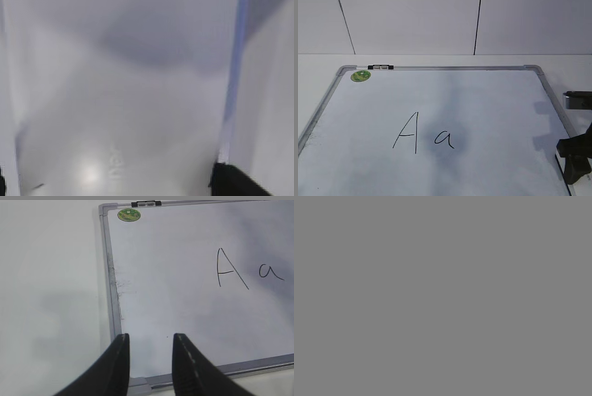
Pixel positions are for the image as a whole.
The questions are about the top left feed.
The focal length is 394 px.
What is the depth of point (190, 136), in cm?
11.6
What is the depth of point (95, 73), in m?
0.109
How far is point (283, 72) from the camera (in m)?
0.154
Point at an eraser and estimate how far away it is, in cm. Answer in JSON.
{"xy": [116, 114], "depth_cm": 11.3}
